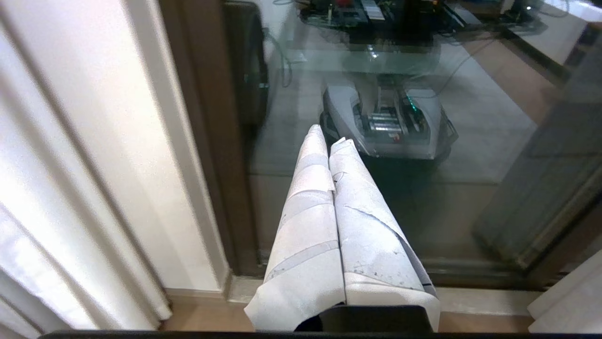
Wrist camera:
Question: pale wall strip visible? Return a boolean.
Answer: True

